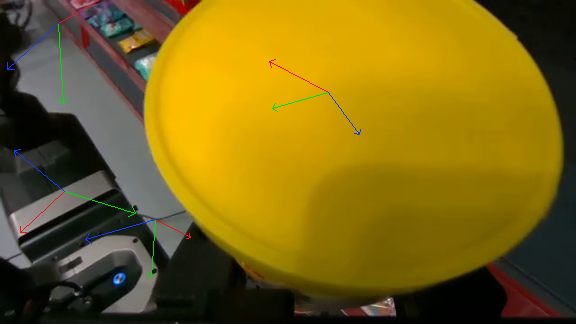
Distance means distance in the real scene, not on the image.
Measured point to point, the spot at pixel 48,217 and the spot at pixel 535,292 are 22.0 inches apart.
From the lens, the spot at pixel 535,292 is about 8.1 inches away.
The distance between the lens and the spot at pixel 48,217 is 16.7 inches.
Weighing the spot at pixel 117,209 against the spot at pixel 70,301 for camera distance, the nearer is the spot at pixel 70,301.
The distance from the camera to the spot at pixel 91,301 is 15.3 inches.
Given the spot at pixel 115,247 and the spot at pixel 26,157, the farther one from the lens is the spot at pixel 26,157.
